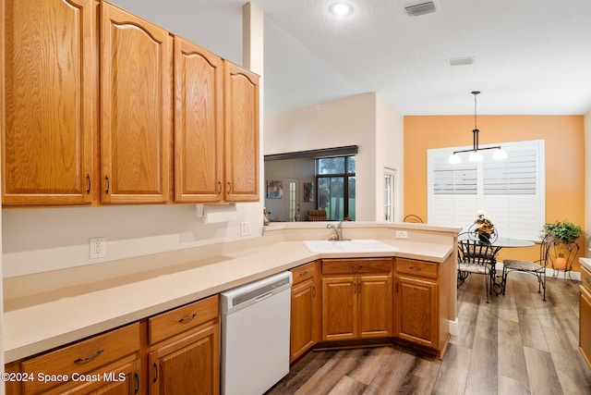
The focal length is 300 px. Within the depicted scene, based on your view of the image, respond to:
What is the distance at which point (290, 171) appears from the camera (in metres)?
8.13

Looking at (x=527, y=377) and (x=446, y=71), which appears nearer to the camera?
(x=527, y=377)

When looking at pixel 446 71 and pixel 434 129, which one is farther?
pixel 434 129

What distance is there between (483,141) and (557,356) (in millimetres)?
3819

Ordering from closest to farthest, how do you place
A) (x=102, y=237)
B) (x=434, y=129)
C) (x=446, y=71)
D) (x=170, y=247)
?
(x=102, y=237)
(x=170, y=247)
(x=446, y=71)
(x=434, y=129)

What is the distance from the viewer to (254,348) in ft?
6.04

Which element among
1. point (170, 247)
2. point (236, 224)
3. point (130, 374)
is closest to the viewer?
point (130, 374)

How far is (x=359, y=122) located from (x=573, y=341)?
3562 mm

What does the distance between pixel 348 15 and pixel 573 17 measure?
71.8 inches

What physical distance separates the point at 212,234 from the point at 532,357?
282cm

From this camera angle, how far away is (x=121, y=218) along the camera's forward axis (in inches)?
71.0

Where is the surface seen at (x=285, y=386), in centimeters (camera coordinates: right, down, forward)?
(-7, 134, 210)

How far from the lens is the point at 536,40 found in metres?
2.78

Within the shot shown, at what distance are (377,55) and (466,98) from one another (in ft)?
6.80

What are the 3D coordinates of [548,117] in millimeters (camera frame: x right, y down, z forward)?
(4141, -1302, 4852)

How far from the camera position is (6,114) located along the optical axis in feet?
3.88

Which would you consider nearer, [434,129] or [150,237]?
[150,237]

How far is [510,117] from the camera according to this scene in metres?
5.11

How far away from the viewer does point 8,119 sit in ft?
3.89

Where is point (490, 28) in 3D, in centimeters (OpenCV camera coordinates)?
(175, -151, 264)

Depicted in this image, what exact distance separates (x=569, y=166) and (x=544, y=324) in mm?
3020

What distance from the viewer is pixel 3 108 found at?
116cm

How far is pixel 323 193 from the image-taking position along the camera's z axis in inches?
285
